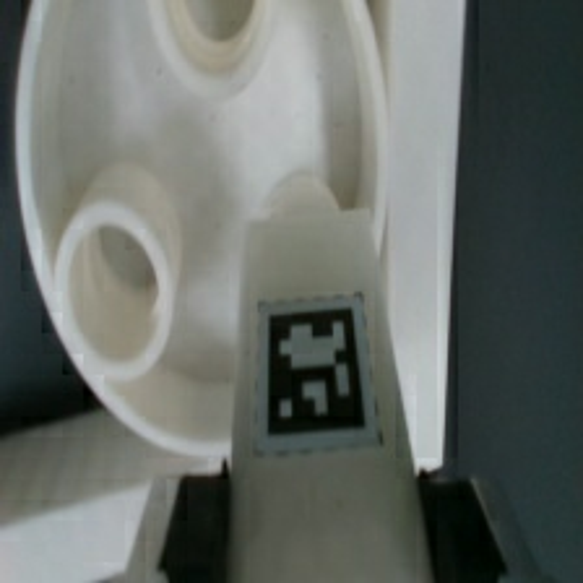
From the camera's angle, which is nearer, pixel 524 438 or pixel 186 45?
pixel 186 45

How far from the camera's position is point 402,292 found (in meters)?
0.131

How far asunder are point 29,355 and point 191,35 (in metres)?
0.094

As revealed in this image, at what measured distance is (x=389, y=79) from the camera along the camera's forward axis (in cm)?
11.5

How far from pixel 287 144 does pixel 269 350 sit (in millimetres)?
63

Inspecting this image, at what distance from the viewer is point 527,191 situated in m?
0.160

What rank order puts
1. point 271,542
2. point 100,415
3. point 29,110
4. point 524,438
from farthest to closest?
point 524,438, point 100,415, point 29,110, point 271,542

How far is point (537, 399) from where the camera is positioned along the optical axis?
187 mm

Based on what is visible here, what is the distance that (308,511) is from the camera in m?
0.067

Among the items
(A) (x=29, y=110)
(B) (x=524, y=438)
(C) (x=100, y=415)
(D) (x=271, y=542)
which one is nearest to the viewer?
(D) (x=271, y=542)

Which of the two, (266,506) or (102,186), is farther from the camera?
(102,186)

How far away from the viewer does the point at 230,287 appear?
0.148 m

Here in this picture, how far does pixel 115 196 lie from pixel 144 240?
1.2cm

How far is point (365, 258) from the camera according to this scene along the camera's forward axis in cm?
9.2

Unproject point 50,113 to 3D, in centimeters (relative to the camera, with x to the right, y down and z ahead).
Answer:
(-7.0, -2.8, 11.7)

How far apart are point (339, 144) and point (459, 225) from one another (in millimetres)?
56

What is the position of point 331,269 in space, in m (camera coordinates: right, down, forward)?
(0.008, -0.002, 0.092)

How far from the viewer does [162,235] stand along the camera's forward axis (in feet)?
0.414

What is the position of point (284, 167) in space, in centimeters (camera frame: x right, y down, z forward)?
(-0.4, -2.3, 13.8)

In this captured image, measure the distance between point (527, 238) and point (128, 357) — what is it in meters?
0.152

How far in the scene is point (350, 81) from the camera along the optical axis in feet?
0.428

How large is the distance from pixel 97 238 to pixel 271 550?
0.333 ft

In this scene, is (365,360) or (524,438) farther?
(524,438)
